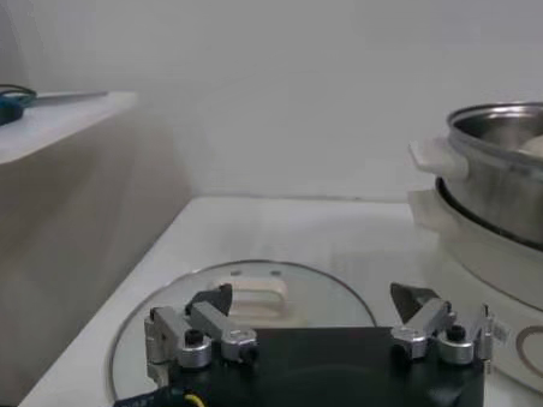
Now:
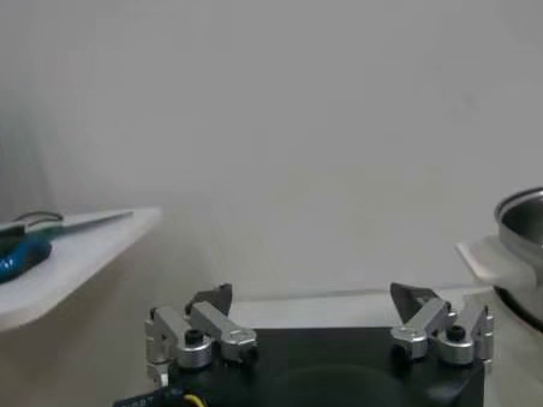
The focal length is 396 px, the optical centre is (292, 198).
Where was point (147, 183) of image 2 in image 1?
[124, 69]
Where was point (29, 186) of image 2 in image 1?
[1, 60]
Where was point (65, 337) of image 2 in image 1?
[38, 217]
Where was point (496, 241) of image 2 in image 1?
[444, 142]
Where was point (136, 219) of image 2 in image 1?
[110, 98]
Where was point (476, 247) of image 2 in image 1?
[425, 145]
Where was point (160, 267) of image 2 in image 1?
[133, 156]
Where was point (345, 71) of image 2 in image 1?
out of view
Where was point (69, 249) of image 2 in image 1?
[42, 114]
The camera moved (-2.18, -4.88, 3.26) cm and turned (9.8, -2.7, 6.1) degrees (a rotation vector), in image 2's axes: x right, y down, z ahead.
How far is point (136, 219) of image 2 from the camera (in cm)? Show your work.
Same point in image 1: (110, 98)
Lens distortion: small
With the camera's turn undone = (110, 98) rotated by (-9.8, 2.7, -6.1) degrees = (130, 187)
Parallax in y = 187 - 219 = -32 px
Pixels from centre = 187 - 198 = -11 px
Depth = (focal length * move down - pixels from centre * move ahead) / parallax = (396 * (-4.88) - (-11) * 3.26) / (-32) = (-1932.48 - (-35.86)) / (-32) = -1896.62 / (-32) = 59.3 cm
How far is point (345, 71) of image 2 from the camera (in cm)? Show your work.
Same point in image 1: out of view, so can't triangulate
Depth by eye: about 63.1 cm
